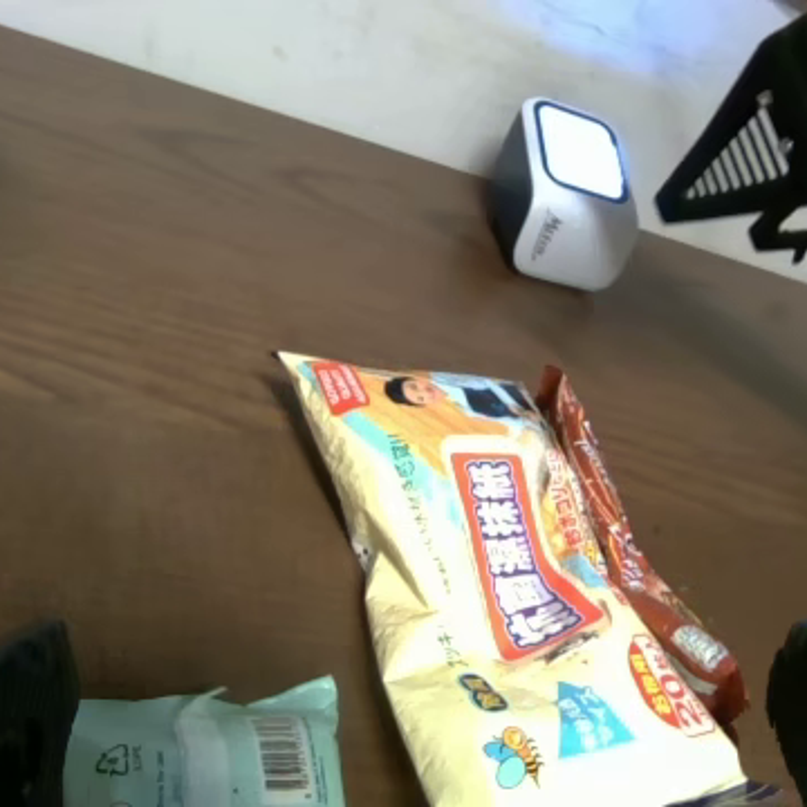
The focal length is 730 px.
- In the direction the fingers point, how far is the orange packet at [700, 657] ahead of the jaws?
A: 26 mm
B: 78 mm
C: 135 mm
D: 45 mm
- C
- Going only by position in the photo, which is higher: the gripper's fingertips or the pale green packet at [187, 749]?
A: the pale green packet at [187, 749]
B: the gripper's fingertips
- B
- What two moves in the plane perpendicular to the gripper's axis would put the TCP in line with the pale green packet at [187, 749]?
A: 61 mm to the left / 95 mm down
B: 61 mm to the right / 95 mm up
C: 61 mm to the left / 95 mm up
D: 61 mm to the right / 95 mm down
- A
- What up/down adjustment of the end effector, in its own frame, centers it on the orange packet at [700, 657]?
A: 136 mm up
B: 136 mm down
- B
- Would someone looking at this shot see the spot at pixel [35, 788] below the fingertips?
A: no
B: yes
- B
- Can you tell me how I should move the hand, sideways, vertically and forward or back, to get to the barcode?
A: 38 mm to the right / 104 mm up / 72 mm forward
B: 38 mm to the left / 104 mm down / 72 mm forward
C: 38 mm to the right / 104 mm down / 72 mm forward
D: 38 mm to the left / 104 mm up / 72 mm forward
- B
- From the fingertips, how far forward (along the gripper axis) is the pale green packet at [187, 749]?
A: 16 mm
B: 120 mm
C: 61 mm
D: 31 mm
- C
